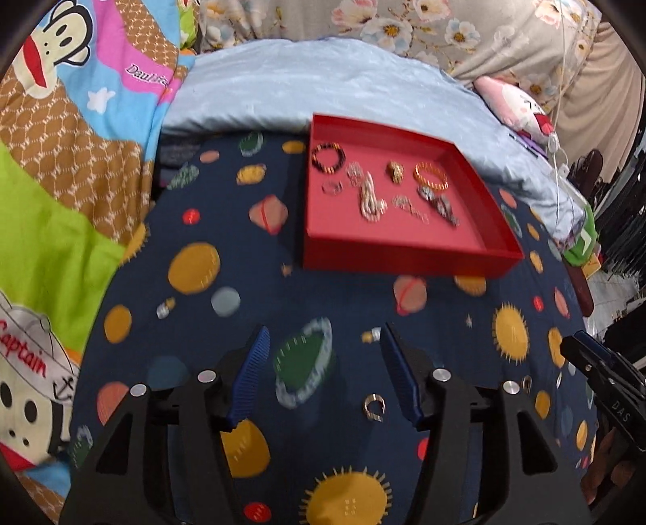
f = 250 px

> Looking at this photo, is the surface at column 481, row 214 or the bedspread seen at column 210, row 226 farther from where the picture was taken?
the surface at column 481, row 214
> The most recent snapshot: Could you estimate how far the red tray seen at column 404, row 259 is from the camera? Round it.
~21 cm
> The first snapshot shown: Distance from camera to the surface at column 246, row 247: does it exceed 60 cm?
nope
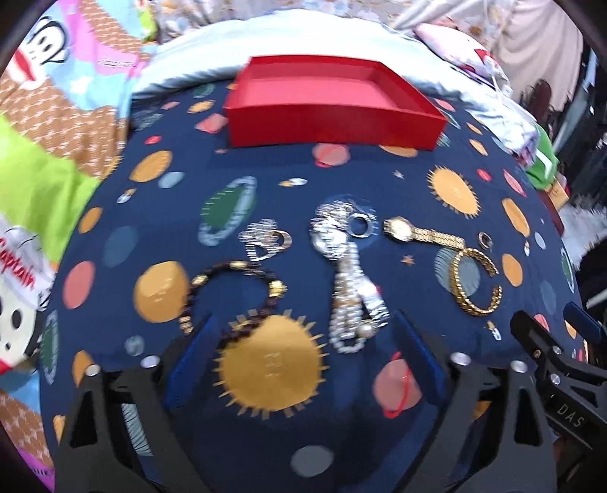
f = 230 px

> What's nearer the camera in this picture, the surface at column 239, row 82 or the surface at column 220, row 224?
the surface at column 220, row 224
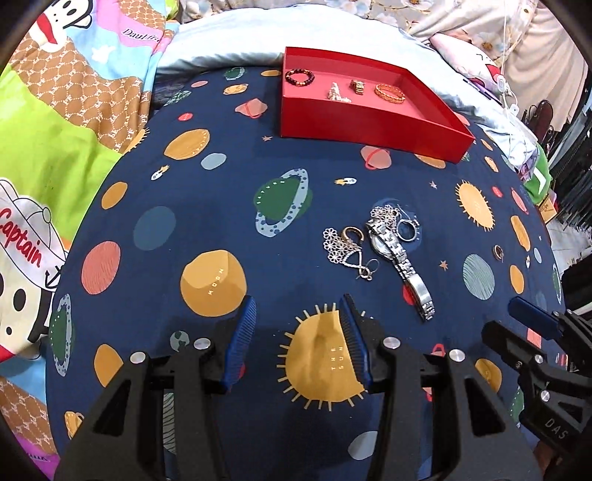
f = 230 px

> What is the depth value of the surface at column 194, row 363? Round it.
~6 cm
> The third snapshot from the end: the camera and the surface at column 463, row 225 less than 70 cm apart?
yep
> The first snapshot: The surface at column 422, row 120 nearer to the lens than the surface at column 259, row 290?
nope
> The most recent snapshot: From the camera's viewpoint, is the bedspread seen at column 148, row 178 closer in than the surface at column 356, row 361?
nope
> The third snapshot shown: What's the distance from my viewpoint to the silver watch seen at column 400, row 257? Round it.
~16 cm
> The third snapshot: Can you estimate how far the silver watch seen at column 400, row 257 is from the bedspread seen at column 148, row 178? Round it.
~24 cm
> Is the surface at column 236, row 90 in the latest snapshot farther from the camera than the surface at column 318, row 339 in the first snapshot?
yep
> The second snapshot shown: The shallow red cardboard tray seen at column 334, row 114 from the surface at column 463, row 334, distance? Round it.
~23 cm
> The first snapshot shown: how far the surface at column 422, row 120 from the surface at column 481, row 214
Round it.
~25 cm
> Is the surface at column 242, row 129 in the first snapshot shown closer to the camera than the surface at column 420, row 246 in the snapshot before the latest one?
nope
